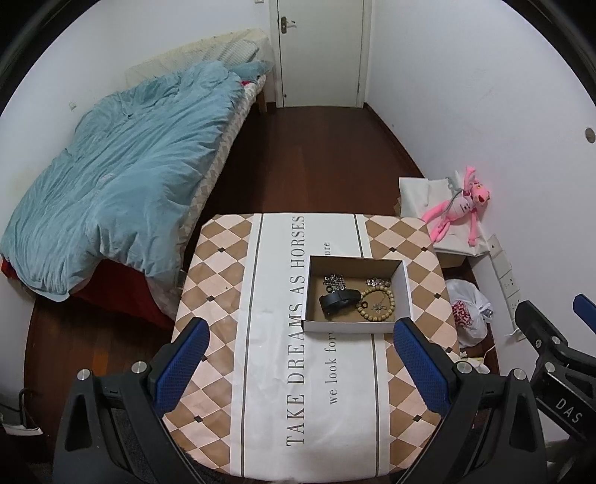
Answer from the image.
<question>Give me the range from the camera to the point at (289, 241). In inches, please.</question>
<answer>Roughly 20.0in.</answer>
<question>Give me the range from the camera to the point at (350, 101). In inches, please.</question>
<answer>Roughly 80.0in.</answer>
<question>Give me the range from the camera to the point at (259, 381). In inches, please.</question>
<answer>Roughly 13.4in.</answer>
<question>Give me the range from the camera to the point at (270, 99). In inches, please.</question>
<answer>Roughly 78.5in.</answer>
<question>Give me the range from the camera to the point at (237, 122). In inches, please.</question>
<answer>Roughly 38.6in.</answer>
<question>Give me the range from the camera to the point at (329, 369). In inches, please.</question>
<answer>Roughly 13.9in.</answer>
